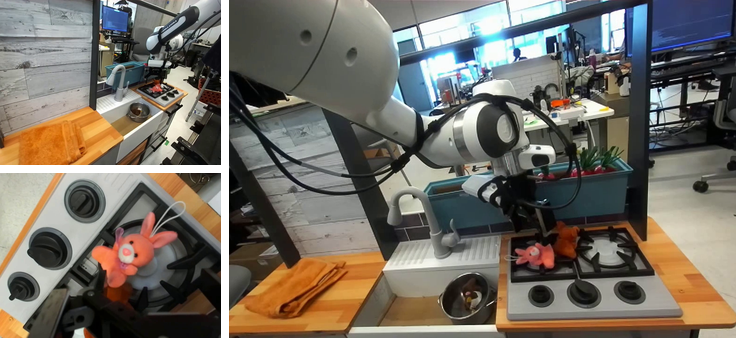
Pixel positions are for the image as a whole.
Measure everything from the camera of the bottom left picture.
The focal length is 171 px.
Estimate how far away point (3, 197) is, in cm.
82.8
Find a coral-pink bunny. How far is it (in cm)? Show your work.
Position in the image: (137, 249)
Endpoints: (116, 230), (145, 265)
Apparent size = √((145 - 116)² + (265 - 230)²) = 45 px
Actual size ≈ 4.6 cm
Distance from the camera = focal length · actual size / apparent size = 171 · 4.6 / 45 = 17.5 cm
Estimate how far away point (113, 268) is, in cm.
16.7
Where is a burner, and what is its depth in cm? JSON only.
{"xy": [161, 268], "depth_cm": 20.6}
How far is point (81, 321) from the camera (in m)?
0.114
